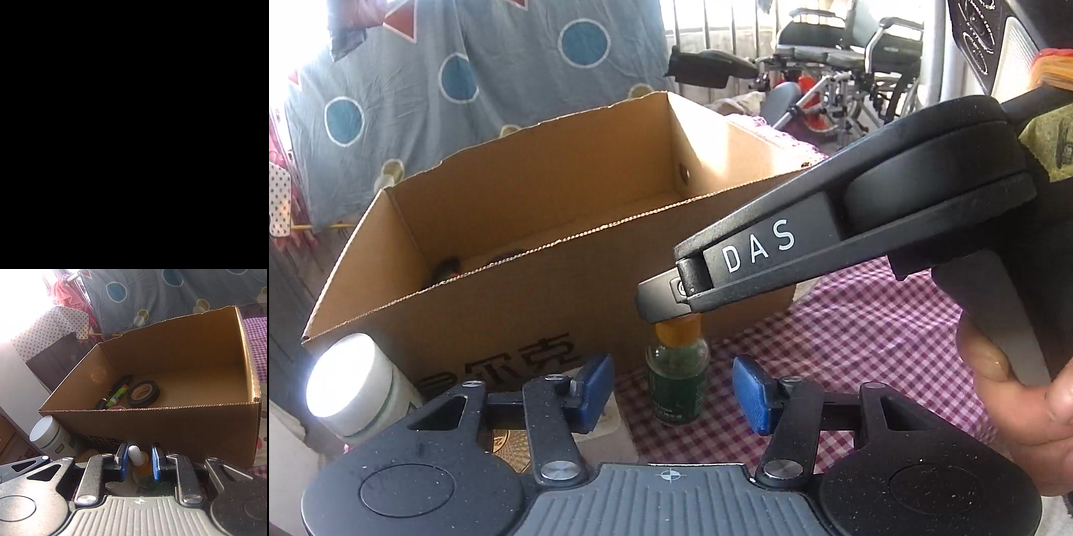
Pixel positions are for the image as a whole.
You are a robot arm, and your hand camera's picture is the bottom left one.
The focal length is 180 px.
How far from the camera would you say the green marker near (117, 397) is? Round it.
Around 37 centimetres.
From the camera, how far is the spot at pixel (126, 439)? Round it.
Around 21 centimetres.
At what distance from the camera does the cap near (142, 466) appear? Round it.
Around 13 centimetres.
Give an estimate of the distance between the cap near (142, 466) and the black tape roll near (143, 393). Round it.
Around 22 centimetres.
Checking: how far is the green marker near (117, 397) from the spot at pixel (126, 439)? Round it.
Around 17 centimetres.
Which is nearer to the camera, would you say: the spot at pixel (45, 413) or the black tape roll near (143, 393)?
The spot at pixel (45, 413).
How far off is the spot at pixel (54, 303) from whoever took this picture? Round it.
Around 154 centimetres.
Which one is less deep in the scene, the spot at pixel (76, 326) or the spot at pixel (43, 298)?
The spot at pixel (76, 326).
